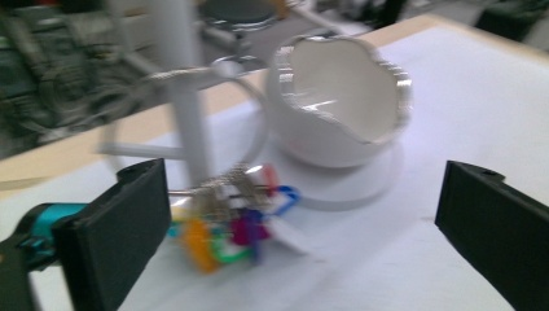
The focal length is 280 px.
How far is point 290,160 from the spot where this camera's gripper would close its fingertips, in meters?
0.17

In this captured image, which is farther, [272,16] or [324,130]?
[272,16]

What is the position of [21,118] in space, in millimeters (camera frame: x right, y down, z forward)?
(-1029, -150, 1132)

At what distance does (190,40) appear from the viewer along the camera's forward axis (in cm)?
13.2

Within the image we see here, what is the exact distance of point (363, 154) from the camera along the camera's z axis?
0.23m

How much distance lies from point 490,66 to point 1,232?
2.296ft

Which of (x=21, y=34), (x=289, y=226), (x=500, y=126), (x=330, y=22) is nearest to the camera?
(x=289, y=226)

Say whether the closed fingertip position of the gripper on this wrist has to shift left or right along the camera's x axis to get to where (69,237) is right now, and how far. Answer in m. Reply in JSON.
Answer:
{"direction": "left", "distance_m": 0.047}

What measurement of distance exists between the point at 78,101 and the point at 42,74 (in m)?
0.17

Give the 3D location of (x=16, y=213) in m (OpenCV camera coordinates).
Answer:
(-0.218, 0.048, 0.235)

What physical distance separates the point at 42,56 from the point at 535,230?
1.60m

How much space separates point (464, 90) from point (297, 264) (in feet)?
1.30

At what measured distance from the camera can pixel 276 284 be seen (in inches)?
8.18

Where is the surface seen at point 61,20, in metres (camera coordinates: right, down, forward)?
(-0.897, -0.570, 1.172)

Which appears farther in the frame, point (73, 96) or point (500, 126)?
point (73, 96)

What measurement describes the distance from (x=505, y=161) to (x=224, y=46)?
70.20 inches

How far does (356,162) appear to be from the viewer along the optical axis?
0.24 metres

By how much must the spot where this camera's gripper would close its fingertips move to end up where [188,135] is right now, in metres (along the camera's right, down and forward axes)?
(-0.061, -0.020, 0.054)

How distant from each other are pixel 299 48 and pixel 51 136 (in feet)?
4.33

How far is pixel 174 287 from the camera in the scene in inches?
7.93

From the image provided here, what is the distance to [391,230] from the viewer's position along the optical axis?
0.25 metres

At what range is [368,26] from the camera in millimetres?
2180

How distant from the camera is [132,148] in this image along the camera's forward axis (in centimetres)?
16.2

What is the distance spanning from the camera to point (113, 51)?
168.6cm

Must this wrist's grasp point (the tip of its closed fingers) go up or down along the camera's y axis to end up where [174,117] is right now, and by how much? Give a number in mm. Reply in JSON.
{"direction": "up", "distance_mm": 29}

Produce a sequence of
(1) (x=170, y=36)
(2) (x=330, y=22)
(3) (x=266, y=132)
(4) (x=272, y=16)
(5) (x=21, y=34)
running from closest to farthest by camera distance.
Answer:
(1) (x=170, y=36)
(3) (x=266, y=132)
(4) (x=272, y=16)
(5) (x=21, y=34)
(2) (x=330, y=22)

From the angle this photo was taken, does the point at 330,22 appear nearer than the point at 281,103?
No
